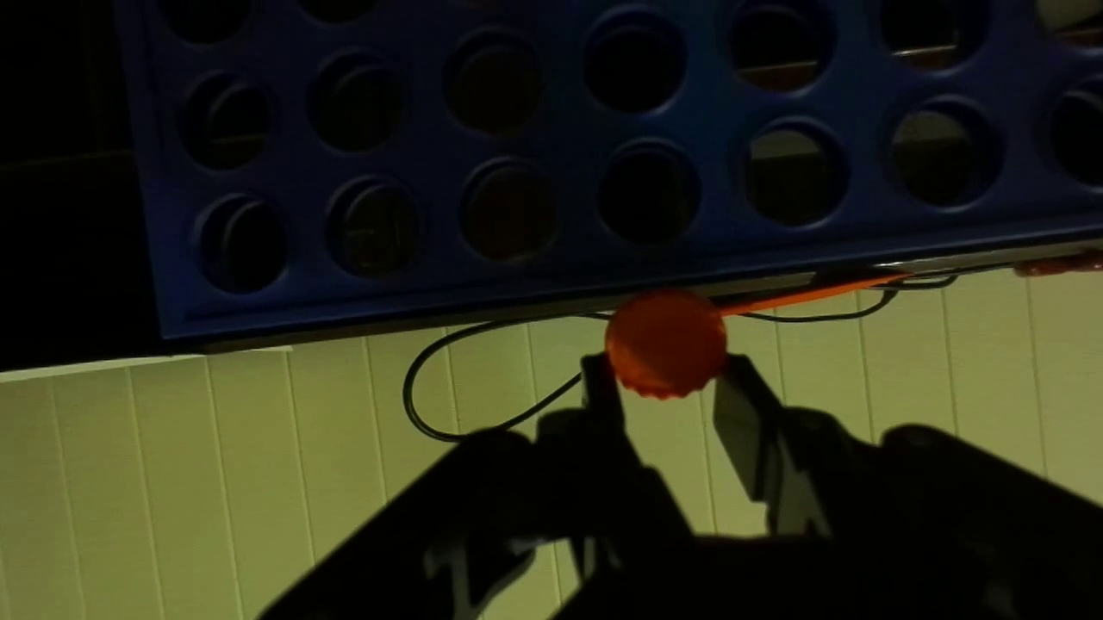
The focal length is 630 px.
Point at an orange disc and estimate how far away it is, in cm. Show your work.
Pixel: (664, 334)
Edges: (606, 347), (725, 342)
Size in the image = sqrt((725 - 606)^2 + (347 - 342)^2) = 119 px
Actual size ≈ 3.0 cm
Depth = focal length * actual size / size in the image = 630 * 3.0 / 119 = 15.9 cm
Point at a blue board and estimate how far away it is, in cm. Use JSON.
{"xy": [419, 156], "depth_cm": 15.7}
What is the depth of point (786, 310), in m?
0.617
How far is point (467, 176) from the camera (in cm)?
15.6
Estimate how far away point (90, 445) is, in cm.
66.0
